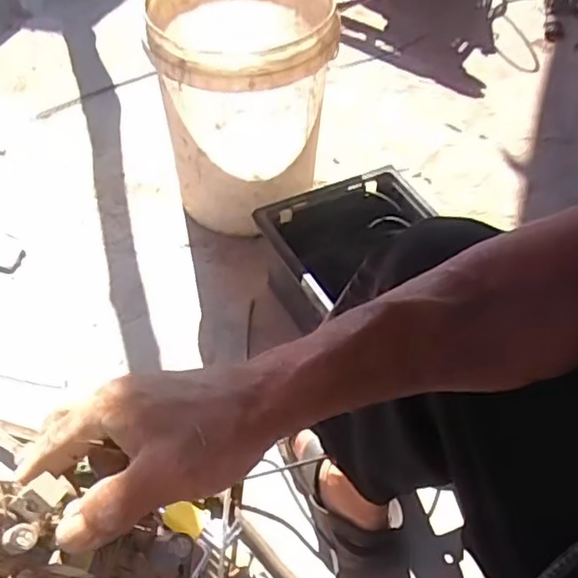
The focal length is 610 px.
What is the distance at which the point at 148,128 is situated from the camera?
4.415ft

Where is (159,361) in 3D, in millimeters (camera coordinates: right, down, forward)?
(-223, 130, 1015)

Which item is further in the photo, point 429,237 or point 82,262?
point 82,262

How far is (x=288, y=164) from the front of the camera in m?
1.18

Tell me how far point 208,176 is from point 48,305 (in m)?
0.37

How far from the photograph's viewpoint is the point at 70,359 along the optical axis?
0.98 meters

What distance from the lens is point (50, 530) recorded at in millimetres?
278

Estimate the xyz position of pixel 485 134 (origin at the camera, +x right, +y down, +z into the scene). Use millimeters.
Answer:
(442, -330, 1520)

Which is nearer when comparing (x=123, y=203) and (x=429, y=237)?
(x=429, y=237)

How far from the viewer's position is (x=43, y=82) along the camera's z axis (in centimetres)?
156.9

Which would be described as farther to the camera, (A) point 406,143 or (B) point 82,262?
(A) point 406,143

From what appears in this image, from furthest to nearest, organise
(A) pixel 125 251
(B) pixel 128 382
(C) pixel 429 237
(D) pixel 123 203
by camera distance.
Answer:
(D) pixel 123 203, (A) pixel 125 251, (C) pixel 429 237, (B) pixel 128 382

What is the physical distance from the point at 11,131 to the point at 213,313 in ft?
2.49

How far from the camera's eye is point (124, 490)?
254mm

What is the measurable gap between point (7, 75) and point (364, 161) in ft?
2.96

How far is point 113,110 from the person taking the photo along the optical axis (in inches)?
59.24

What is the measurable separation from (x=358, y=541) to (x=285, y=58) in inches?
27.55

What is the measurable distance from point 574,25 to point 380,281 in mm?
1745

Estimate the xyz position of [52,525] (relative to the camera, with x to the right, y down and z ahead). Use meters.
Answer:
(-0.119, 0.119, 0.280)

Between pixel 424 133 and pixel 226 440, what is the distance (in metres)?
1.31

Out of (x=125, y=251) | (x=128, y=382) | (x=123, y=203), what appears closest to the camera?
(x=128, y=382)

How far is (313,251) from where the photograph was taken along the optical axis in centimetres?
107.8

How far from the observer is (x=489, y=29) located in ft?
6.26
